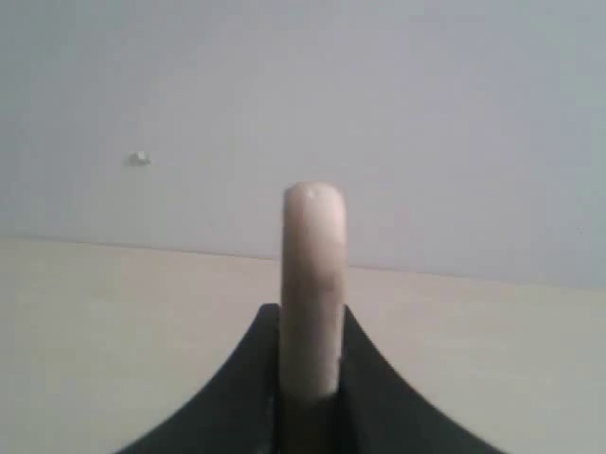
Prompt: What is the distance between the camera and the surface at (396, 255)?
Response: Around 23.8 in.

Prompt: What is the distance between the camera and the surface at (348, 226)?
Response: Around 23.1 in.

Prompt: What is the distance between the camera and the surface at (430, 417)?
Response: Around 2.8 in.

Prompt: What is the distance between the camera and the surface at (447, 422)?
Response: Around 2.7 in.

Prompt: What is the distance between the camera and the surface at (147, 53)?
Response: Around 19.5 in.

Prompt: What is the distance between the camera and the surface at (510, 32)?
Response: Around 18.8 in.

